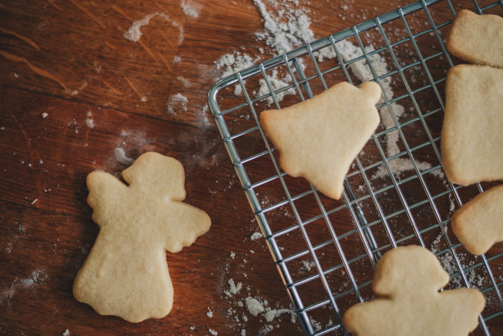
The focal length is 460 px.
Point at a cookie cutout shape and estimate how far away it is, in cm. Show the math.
Location: (137, 238)
Edges: (117, 315), (159, 154)
Size in the image = √((159 - 117)² + (315 - 154)²) = 166 px
Physical size ≈ 7.6 cm
Distance from the camera = focal length · physical size / size in the image = 460 · 7.6 / 166 = 21.1 cm
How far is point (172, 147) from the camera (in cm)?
22.1
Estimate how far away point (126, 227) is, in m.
0.208
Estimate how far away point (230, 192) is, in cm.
21.8
